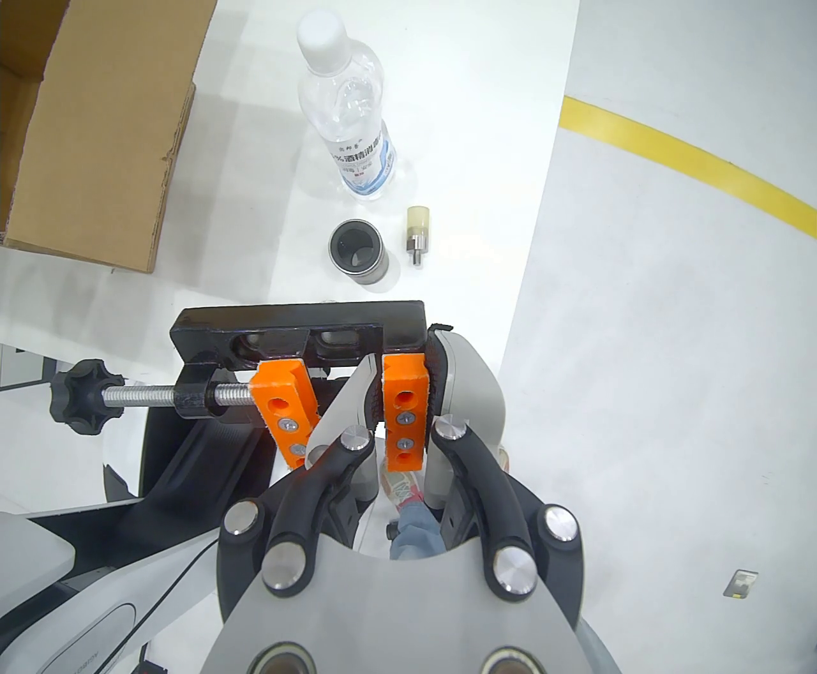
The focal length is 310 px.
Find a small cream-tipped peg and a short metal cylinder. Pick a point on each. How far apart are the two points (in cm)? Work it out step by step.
Small cream-tipped peg: at (416, 232), depth ≈ 33.7 cm
Short metal cylinder: at (359, 250), depth ≈ 32.7 cm
Offset across the image ≈ 6.6 cm
Depth offset = 33.7 - 32.7 = 1.0 cm
Distance = √(offset across the image² + depth offset²) = √(6.6² + 1.0²) = 6.7 cm
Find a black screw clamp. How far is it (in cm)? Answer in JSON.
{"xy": [301, 325], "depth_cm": 11.9}
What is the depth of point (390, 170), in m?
0.334
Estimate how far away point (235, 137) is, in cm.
35.7
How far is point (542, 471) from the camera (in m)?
0.947
